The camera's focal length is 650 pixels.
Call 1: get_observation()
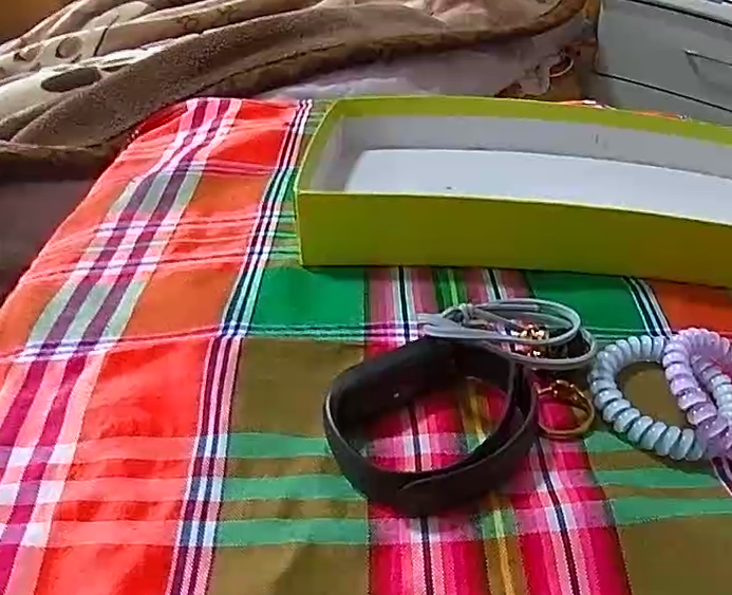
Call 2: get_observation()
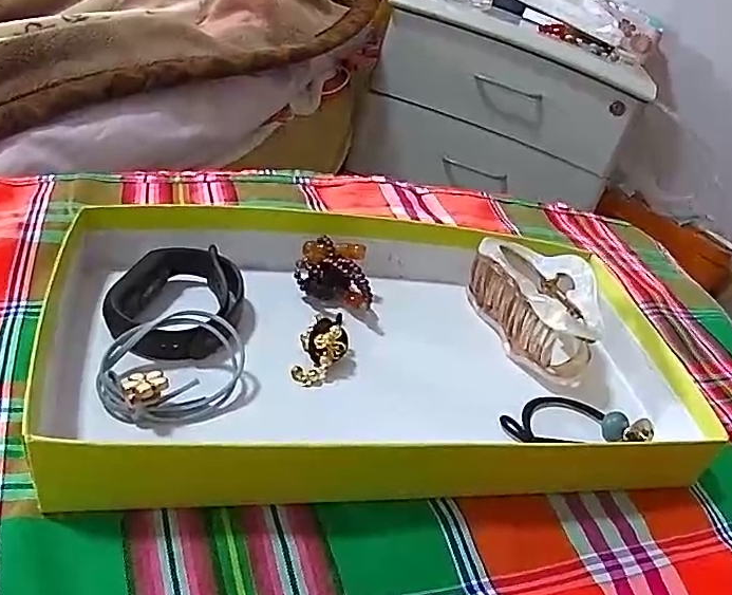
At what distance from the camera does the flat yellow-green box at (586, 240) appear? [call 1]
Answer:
0.256 m
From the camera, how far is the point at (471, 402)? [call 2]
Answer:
0.273 m
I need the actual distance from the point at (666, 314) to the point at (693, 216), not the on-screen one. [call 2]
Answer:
0.918 m
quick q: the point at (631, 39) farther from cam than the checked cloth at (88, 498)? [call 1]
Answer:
Yes
